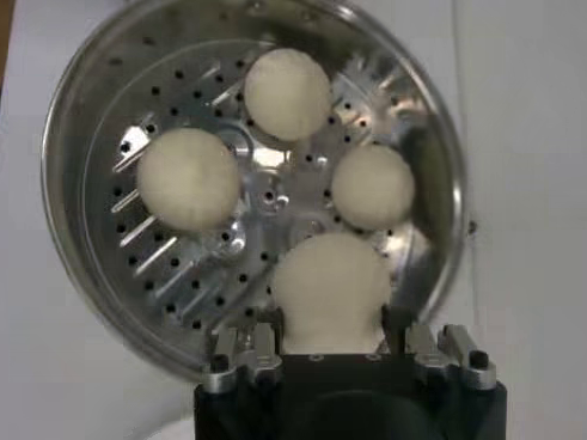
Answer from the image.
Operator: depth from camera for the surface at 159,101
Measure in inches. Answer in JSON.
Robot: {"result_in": 13.0}
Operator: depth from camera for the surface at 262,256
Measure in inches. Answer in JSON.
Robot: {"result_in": 13.0}
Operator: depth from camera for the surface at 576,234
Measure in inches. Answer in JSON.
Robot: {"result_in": 24.3}
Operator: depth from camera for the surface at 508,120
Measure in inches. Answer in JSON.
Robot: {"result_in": 24.2}
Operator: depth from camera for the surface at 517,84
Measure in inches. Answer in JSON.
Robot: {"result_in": 24.6}
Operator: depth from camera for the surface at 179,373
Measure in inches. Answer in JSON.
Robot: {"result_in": 9.9}
